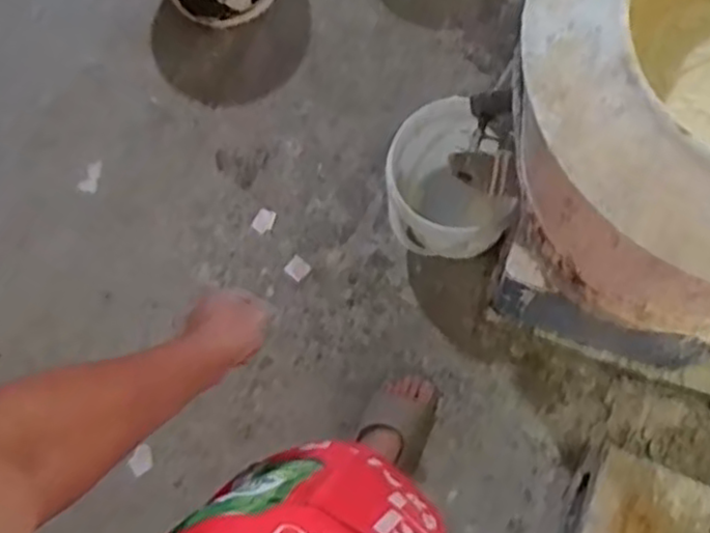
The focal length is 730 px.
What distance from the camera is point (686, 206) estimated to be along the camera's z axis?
60.1 centimetres

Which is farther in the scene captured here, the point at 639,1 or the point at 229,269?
the point at 229,269

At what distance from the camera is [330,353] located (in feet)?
4.949

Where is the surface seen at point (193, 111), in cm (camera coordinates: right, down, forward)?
(-36.6, -35.6, 168.8)

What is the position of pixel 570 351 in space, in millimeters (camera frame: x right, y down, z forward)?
(423, 164, 1416)

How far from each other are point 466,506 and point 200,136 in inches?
38.02

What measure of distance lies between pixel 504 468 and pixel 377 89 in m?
0.853

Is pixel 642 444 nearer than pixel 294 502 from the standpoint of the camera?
No

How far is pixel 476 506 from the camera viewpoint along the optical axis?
1428mm

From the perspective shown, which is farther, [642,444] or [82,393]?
[642,444]

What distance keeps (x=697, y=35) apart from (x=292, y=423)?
1.049 meters

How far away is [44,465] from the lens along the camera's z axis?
1.405 feet

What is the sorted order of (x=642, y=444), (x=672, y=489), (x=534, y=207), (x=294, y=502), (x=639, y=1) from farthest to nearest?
1. (x=642, y=444)
2. (x=672, y=489)
3. (x=534, y=207)
4. (x=639, y=1)
5. (x=294, y=502)

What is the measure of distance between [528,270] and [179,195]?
0.847m

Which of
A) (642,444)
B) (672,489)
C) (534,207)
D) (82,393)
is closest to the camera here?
(82,393)

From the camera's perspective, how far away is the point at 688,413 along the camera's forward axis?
1.392 metres

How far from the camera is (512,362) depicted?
1.460 m

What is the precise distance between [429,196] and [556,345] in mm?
398

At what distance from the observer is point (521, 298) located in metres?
1.207

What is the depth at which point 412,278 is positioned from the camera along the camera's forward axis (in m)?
1.548

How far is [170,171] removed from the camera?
1647 mm

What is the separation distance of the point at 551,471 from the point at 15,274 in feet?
3.995

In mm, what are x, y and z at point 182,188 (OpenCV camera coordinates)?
(-373, -174, 1632)
